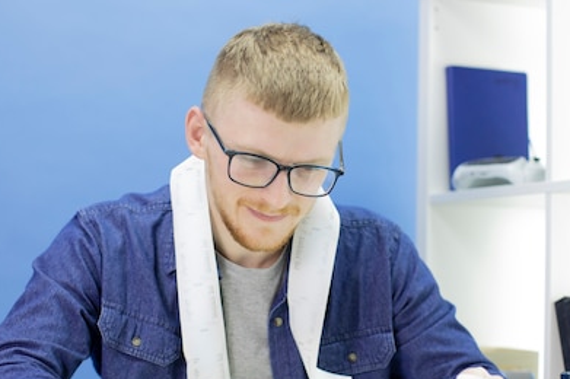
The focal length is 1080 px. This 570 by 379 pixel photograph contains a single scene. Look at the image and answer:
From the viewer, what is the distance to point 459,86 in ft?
8.71

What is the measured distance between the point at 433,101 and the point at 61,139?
90 centimetres

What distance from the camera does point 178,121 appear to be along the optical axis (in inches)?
103

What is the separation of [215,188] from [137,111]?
2.57 ft

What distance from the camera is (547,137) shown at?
7.52 ft

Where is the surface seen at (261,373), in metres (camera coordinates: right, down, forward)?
(-0.04, 0.33, 1.93)

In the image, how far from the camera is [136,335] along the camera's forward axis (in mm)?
1842

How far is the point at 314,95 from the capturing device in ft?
5.62

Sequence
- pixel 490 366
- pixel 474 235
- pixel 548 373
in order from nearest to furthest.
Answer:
1. pixel 490 366
2. pixel 548 373
3. pixel 474 235

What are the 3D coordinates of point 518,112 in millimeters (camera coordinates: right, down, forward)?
(584, -192, 2704)

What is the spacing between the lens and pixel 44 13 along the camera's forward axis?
249cm

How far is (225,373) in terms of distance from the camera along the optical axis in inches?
72.2

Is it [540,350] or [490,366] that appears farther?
[540,350]

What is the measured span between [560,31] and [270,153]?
36.4 inches

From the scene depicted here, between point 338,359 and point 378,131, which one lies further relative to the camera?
point 378,131

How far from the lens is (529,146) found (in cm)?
273

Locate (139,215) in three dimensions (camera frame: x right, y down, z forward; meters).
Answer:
(-0.26, 0.05, 1.94)

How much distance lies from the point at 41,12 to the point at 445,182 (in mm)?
1044

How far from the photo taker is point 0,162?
244cm

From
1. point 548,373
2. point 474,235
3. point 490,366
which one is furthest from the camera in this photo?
point 474,235

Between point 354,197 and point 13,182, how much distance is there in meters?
0.88

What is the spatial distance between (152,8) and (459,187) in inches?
33.5

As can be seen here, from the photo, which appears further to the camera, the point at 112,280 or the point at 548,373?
the point at 548,373
